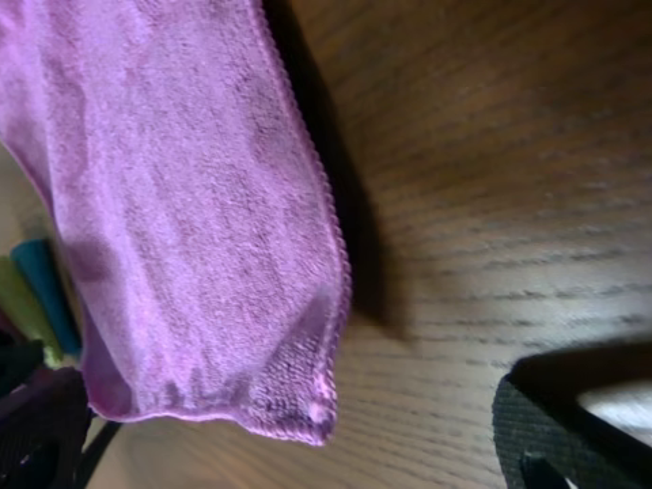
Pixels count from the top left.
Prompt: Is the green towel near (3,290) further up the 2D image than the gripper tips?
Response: Yes.

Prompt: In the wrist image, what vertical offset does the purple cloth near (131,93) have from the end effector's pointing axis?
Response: 5 cm up.

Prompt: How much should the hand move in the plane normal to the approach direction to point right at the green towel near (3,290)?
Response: 26 cm left, 14 cm down.

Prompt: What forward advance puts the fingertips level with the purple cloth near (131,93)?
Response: 13 cm.

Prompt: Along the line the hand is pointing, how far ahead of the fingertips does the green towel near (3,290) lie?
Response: 27 cm.

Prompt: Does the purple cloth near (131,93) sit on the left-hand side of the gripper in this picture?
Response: Yes.

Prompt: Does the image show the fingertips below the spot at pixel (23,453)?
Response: No.

